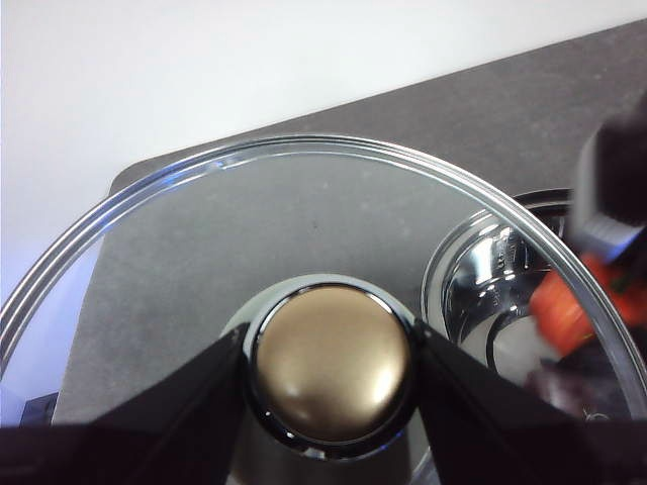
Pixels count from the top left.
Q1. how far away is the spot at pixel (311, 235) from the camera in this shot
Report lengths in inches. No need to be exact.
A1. That's 25 inches.

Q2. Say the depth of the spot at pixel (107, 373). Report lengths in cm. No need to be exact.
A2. Somewhere near 56 centimeters.

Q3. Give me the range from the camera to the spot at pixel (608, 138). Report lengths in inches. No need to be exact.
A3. Roughly 9 inches from the viewpoint.

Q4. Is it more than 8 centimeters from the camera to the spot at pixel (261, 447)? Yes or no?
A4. Yes

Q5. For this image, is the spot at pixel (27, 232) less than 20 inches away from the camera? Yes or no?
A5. No

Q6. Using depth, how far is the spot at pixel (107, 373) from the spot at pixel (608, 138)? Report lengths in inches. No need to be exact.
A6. approx 22 inches

